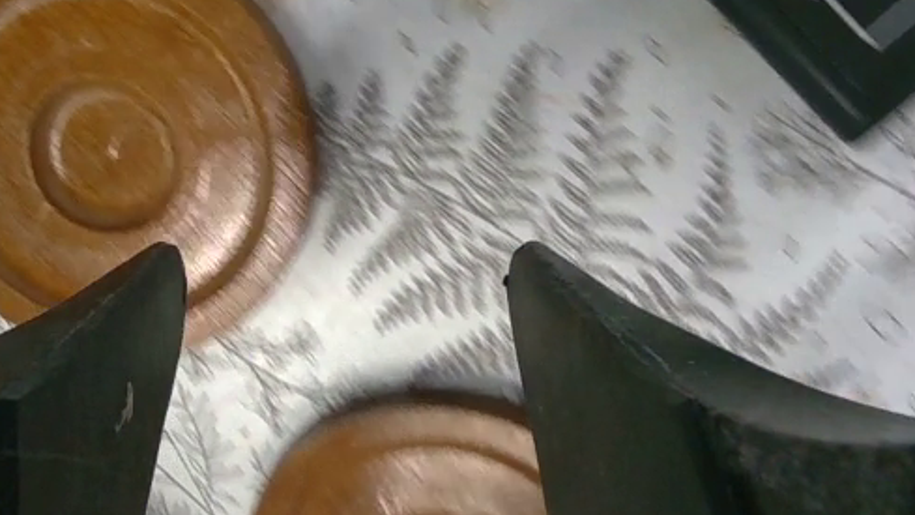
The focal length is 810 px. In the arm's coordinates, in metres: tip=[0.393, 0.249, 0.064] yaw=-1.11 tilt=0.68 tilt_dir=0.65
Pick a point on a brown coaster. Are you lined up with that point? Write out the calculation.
Brown coaster: pixel (107, 132)
Going straight down, the gripper lands at: (383, 186)
Offset right in the image ≈ -0.069 m
Offset up in the image ≈ 0.014 m
Image right, in the arm's axes = (cos(yaw), sin(yaw)) = (cos(-1.11), sin(-1.11)) = (0.445, -0.896)
Image up, in the arm's axes = (-sin(yaw), cos(yaw)) = (0.896, 0.445)
Move = offset right × image right + offset up × image up = -0.069 × (0.445, -0.896) + 0.014 × (0.896, 0.445) = (-0.018, 0.068) m
Goal = tip + move = (0.393, 0.249) + (-0.018, 0.068) = (0.375, 0.317) m
Length of the move = √((-0.018)² + 0.068²) = 0.070 m
Lined up (within 0.02 m)? 0.070 ≥ 0.02, so no
